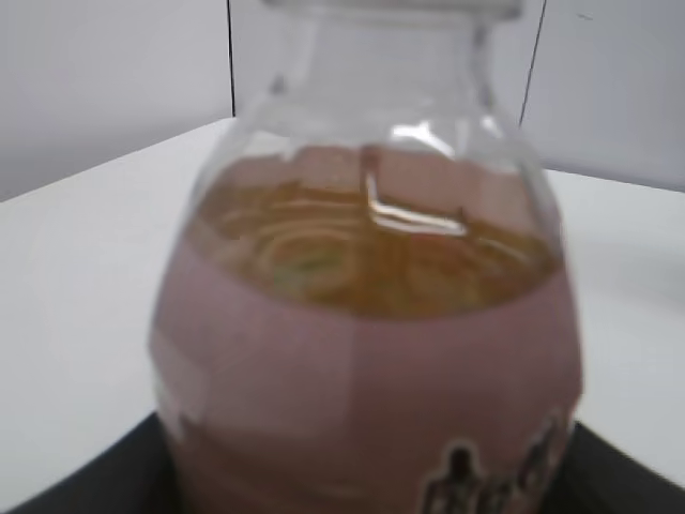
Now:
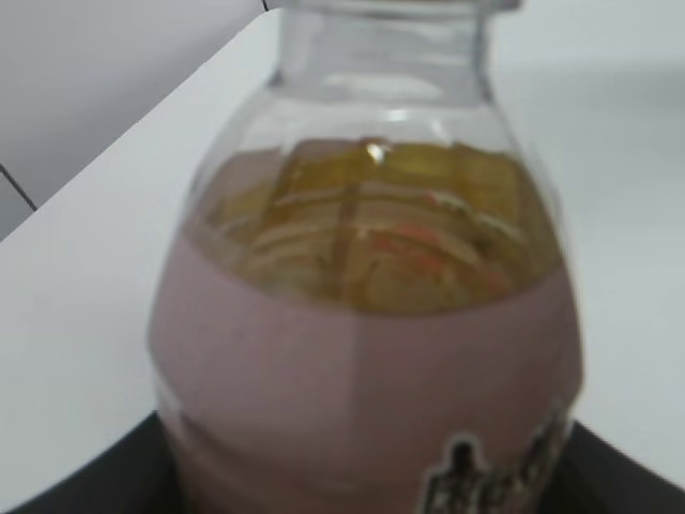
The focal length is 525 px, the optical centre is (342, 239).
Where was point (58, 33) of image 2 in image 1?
[20, 73]
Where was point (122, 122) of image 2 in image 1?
[52, 174]
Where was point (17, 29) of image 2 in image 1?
out of view
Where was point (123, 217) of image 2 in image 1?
[21, 262]
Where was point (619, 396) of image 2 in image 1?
out of view
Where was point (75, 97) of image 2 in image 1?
[12, 137]
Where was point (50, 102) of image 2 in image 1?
out of view
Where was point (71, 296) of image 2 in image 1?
out of view
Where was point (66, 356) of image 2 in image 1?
out of view
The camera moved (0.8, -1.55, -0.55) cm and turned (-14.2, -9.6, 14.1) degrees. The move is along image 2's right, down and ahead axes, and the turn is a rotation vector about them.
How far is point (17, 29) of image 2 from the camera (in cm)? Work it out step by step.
Same point in image 1: out of view, so can't triangulate
Estimated depth: about 47.7 cm
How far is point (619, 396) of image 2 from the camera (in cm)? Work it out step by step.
Same point in image 1: out of view, so can't triangulate
Estimated depth: about 20.9 cm
